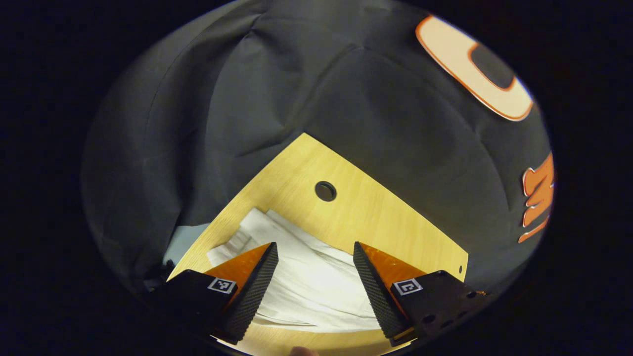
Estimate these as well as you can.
depth of the table seen at <376, 217> - 401 mm.
the white trousers seen at <306, 277> to the table seen at <376, 217> dist - 257 mm.
the white trousers seen at <306, 277> depth - 241 mm.
